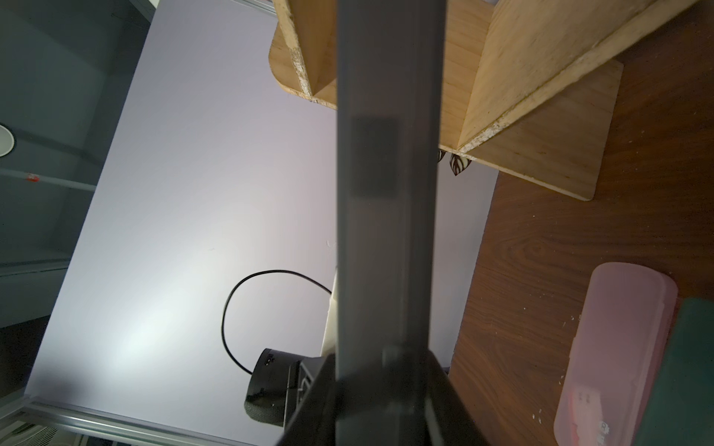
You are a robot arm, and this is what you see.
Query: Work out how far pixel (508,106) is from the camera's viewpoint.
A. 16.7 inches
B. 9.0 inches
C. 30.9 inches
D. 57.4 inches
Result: B.
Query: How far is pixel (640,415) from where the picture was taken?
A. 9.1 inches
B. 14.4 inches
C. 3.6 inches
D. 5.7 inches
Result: A.
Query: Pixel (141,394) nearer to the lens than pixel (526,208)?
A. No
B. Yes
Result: A.
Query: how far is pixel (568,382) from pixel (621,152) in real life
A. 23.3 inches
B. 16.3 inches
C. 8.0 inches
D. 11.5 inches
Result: D.
